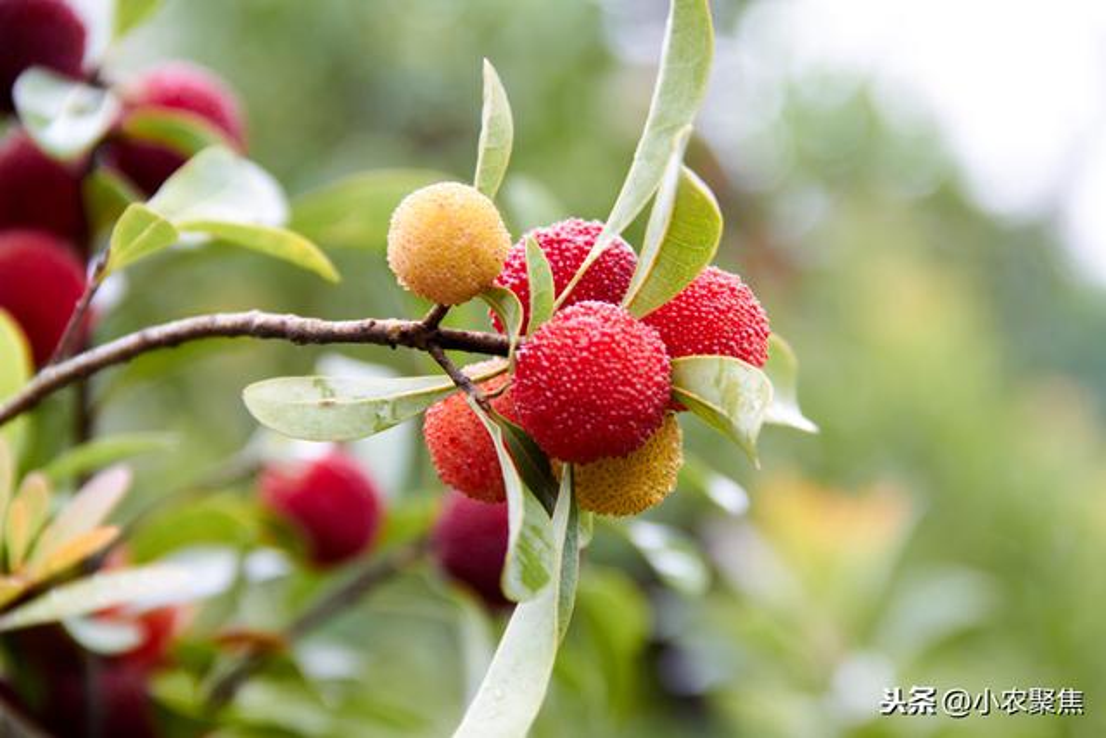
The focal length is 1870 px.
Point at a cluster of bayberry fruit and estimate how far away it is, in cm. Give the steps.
Location: (569, 353)
Edge pixels: (393, 222), (680, 429)
Apparent size = sqrt((680 - 393)^2 + (429 - 222)^2) = 354 px
True size: about 5.5 cm
Depth = focal length * true size / apparent size = 1870 * 5.5 / 354 = 29.1 cm
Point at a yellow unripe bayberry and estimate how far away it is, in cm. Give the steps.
Location: (446, 242)
Edge pixels: (387, 232), (505, 253)
Apparent size = sqrt((505 - 387)^2 + (253 - 232)^2) = 120 px
True size: about 1.8 cm
Depth = focal length * true size / apparent size = 1870 * 1.8 / 120 = 28.1 cm
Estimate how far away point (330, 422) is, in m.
0.30
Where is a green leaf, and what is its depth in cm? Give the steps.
Location: (343, 401)
Edge pixels: (249, 408), (502, 370)
Apparent size = sqrt((502 - 249)^2 + (408 - 370)^2) = 256 px
True size: about 4.1 cm
Depth = focal length * true size / apparent size = 1870 * 4.1 / 256 = 29.9 cm
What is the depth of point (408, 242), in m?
0.29
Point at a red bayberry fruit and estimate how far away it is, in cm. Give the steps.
Location: (591, 382)
Edge pixels: (534, 439), (648, 327)
Apparent size = sqrt((648 - 534)^2 + (439 - 327)^2) = 160 px
True size: about 2.5 cm
Depth = focal length * true size / apparent size = 1870 * 2.5 / 160 = 29.2 cm
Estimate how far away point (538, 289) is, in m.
0.29
